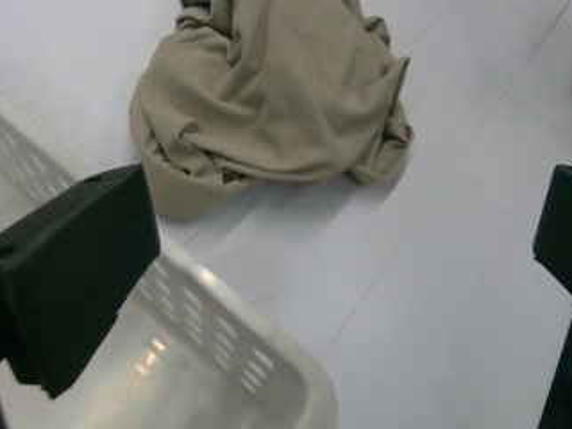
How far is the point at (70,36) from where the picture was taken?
11.0 inches
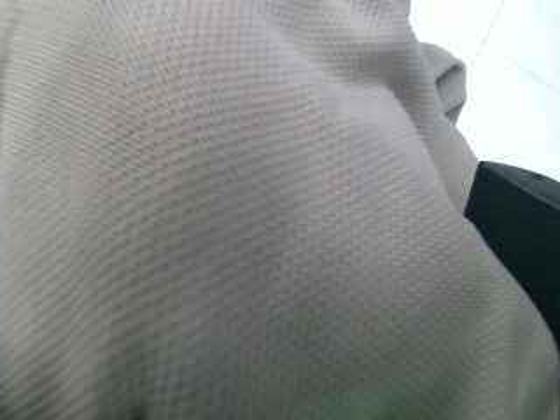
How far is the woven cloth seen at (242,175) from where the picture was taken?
1.7 inches
